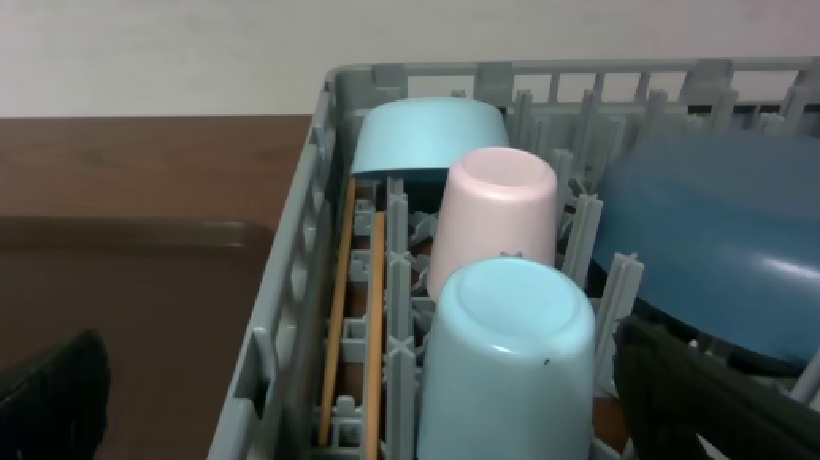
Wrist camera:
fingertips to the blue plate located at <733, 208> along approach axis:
15.2 centimetres
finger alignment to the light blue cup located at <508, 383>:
5.4 centimetres to the right and 6.4 centimetres down
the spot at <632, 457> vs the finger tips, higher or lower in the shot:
lower
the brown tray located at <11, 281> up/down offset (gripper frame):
15.4 centimetres down
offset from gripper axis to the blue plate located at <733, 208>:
18.7 centimetres to the right and 4.5 centimetres down
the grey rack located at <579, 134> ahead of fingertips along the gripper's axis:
34.9 centimetres
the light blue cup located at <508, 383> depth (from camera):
17.5 centimetres
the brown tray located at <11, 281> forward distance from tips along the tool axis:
24.0 centimetres
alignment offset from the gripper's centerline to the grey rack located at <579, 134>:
19.5 centimetres to the right and 7.5 centimetres down
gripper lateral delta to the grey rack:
19.5 centimetres to the right
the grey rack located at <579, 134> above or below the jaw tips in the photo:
above
